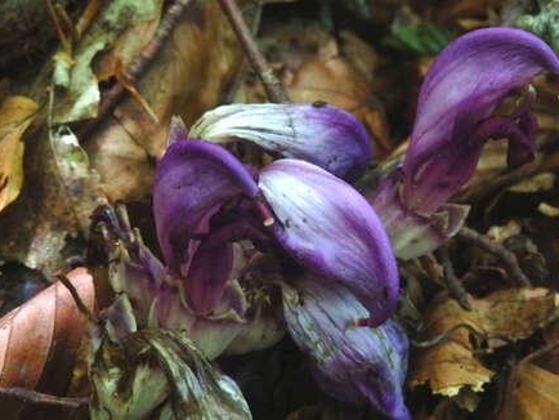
[request] I'm about to grab the purple flower at (x=460, y=130). How wide is it?
[reply] 2.2 cm
[request] How far does the camera sit from the purple flower at (x=460, y=130)?
[reply] 23.6 cm
[request] I'd like the real length of the purple flower at (x=460, y=130), please.
[reply] 4.7 cm
